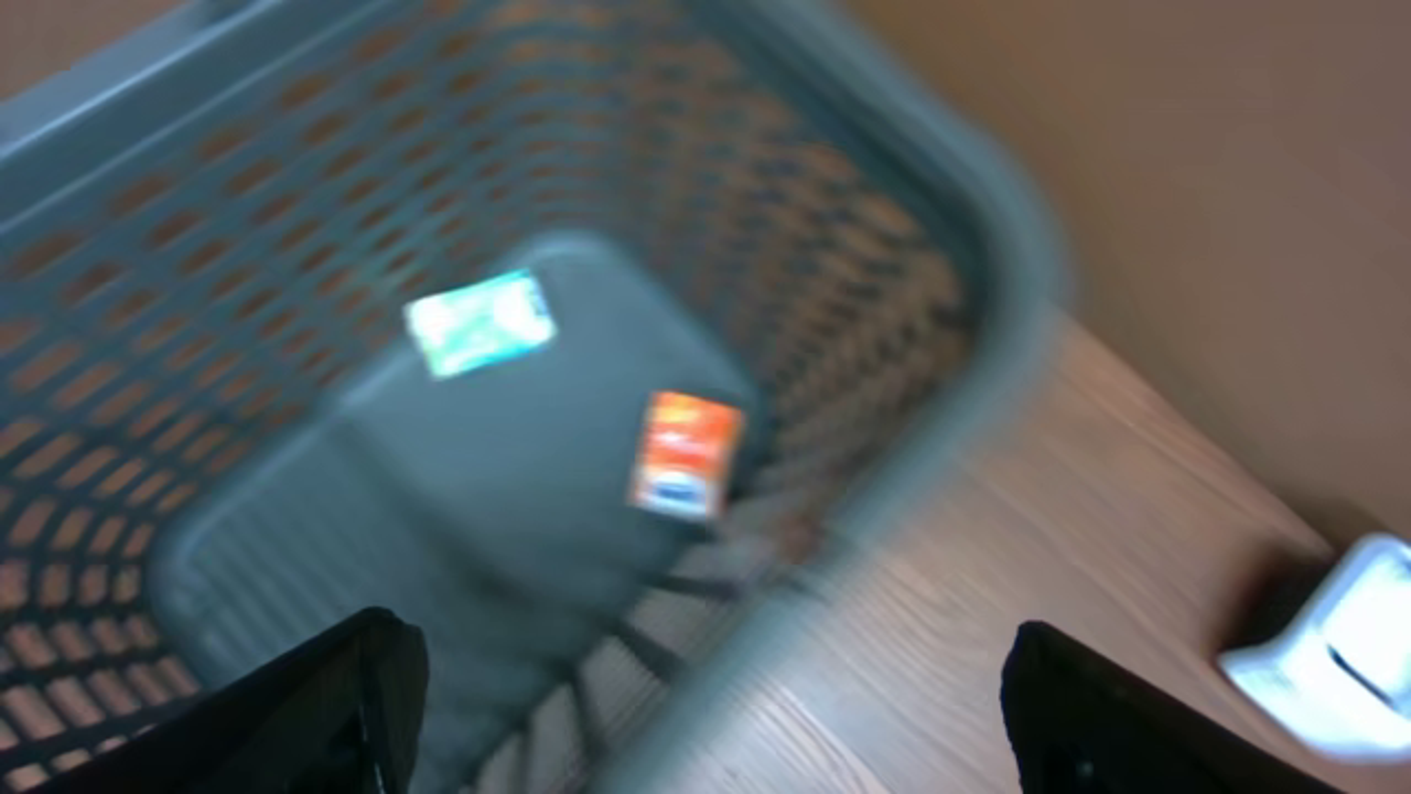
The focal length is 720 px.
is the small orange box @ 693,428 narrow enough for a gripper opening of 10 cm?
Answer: yep
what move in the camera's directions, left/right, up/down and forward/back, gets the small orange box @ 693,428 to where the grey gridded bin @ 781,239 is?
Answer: right by 4.8 cm; up by 10.1 cm; back by 8.7 cm
